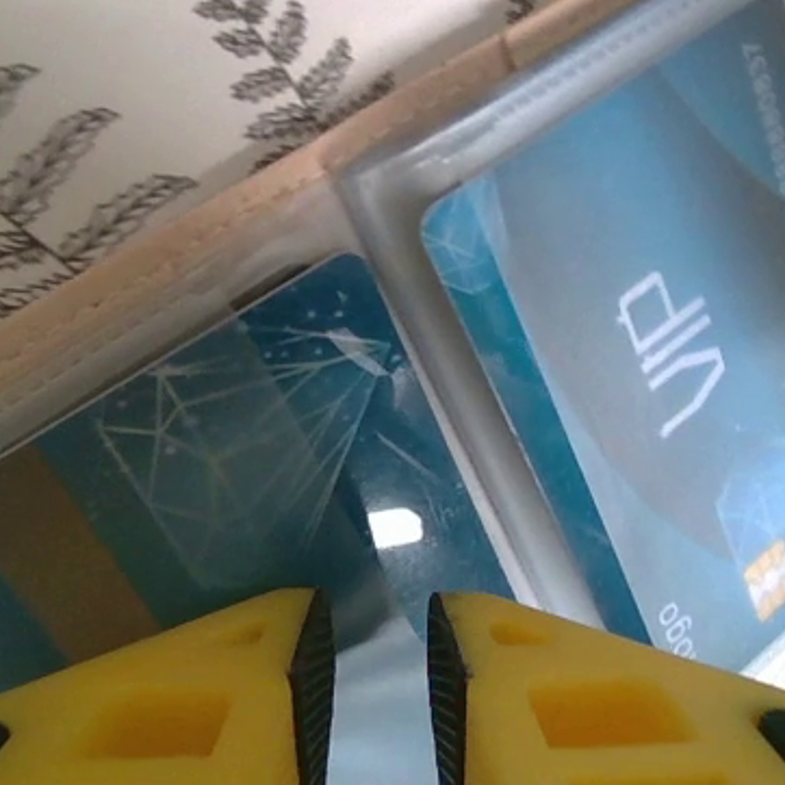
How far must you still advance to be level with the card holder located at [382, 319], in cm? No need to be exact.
Approx. 1 centimetre.
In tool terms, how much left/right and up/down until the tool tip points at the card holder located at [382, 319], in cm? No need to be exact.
Left 0 centimetres; up 3 centimetres.
